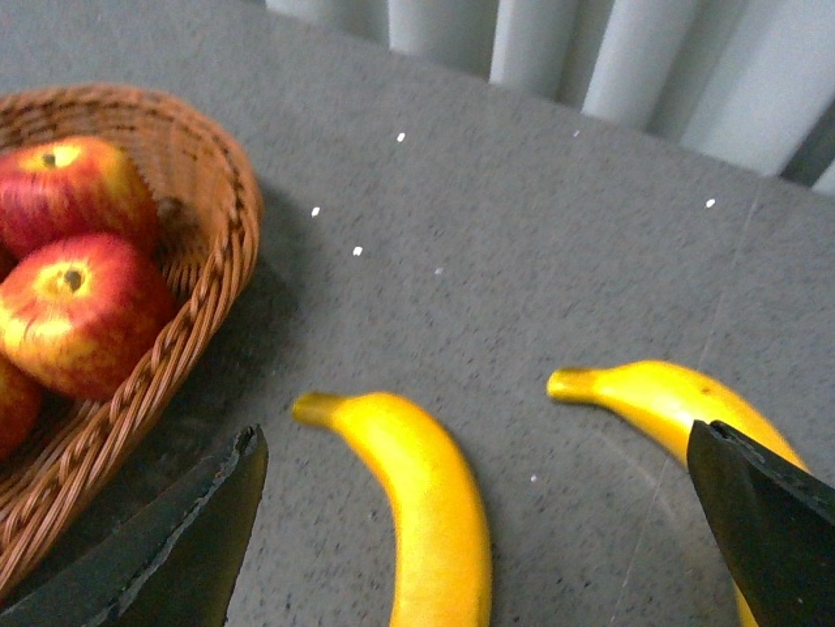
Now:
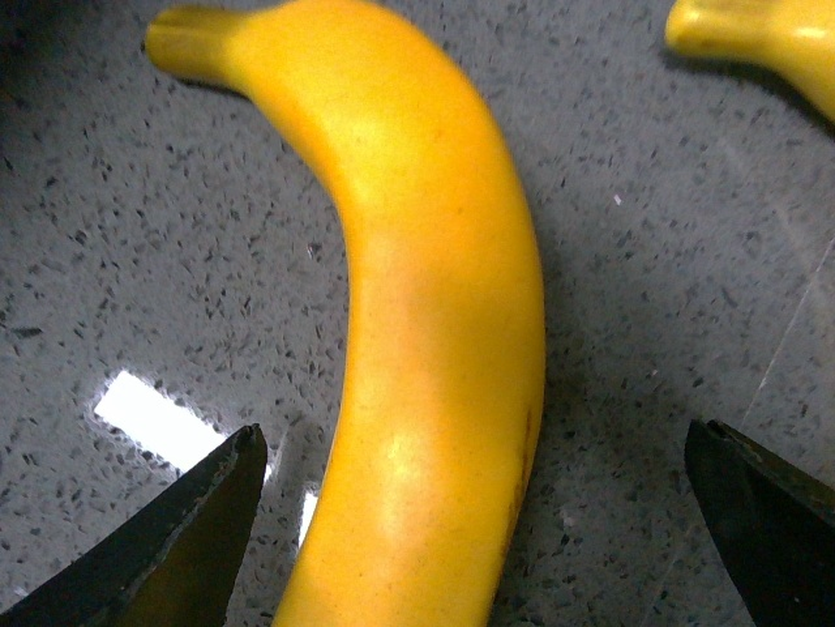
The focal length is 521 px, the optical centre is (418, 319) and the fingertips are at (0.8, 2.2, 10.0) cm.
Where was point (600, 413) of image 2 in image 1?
[532, 606]
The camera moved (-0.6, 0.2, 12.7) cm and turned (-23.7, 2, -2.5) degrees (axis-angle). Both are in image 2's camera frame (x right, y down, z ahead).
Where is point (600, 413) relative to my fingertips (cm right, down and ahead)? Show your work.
Same point in image 1: (532, 606)
Lens distortion: small
Corrected for the turn = (532, 606) rotated by (23.7, -2, 2.5) degrees = (494, 369)
Disparity in x = 494 - 600 = -106 px
Pixels from centre = 494 - 418 = 76 px
Depth = (focal length · move right - pixels from centre · move ahead) / disparity = (521 · (-0.6) - 76 · 12.7) / (-106) = (-312.6 - 965.2) / (-106) = -1277.8 / (-106) = 12.1 cm
Right of the camera = (x - centre x) · depth / focal length = (600 - 418) · 12.1 / 521 = 4.2 cm
Down from the camera = (y - centre y) · depth / focal length = (413 - 319) · 12.1 / 521 = 2.2 cm
Offset = (right, down, depth) - fingertips = (4.2, 2.2, 12.1) - (0.8, 2.2, 10.0) = (3.4, 0.0, 2.1) cm
Would closing now pinch that exact spot? no
